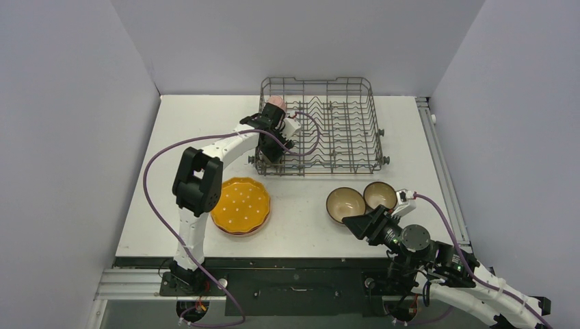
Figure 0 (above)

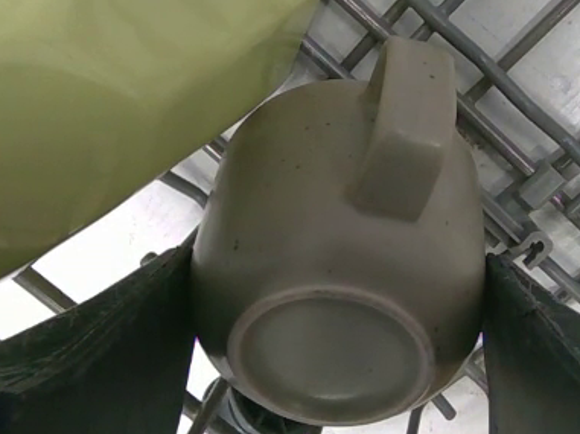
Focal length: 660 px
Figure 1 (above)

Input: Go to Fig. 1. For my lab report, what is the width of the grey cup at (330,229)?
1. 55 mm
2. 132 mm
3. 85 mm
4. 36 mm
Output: 1
